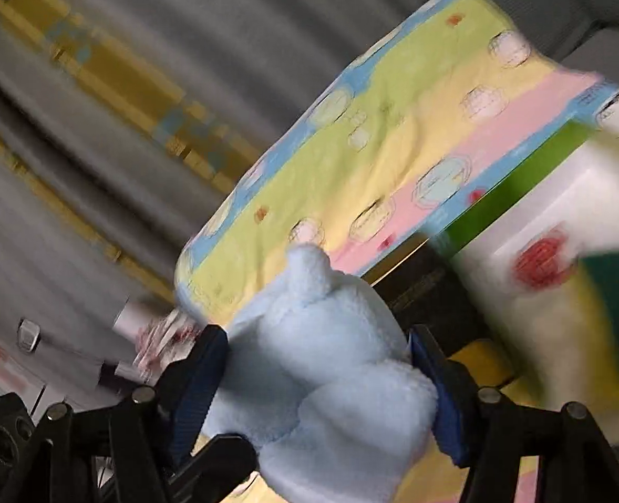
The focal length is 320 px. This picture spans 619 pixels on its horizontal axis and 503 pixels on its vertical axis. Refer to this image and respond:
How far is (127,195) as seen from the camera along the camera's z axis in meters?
1.101

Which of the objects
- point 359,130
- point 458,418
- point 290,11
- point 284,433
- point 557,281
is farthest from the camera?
point 290,11

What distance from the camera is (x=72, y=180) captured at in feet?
3.415

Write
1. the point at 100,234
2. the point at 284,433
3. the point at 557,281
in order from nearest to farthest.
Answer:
the point at 284,433
the point at 557,281
the point at 100,234

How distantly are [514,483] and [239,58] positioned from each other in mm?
1085

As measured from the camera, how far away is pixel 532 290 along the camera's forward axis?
23.2cm

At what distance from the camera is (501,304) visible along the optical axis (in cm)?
26.4

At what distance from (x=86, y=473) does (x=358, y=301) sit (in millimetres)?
101

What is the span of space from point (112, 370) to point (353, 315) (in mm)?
1576

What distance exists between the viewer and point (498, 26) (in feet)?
1.320

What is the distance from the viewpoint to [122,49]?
81.8 cm

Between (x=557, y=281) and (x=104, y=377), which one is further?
(x=104, y=377)

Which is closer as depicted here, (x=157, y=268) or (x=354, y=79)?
(x=354, y=79)

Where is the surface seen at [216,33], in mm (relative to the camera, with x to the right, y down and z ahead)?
(-297, -682, 819)

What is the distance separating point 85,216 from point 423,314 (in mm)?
1343

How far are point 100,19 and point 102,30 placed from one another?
49 millimetres

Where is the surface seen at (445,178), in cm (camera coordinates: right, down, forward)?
(20.8, -11.2, 45.7)

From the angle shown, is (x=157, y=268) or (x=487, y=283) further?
(x=157, y=268)

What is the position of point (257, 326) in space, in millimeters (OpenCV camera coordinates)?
(-19, 27, 112)

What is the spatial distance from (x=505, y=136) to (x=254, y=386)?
48.1cm

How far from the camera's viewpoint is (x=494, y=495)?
0.133 feet

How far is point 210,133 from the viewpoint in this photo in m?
1.014

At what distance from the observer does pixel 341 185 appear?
2.015 ft
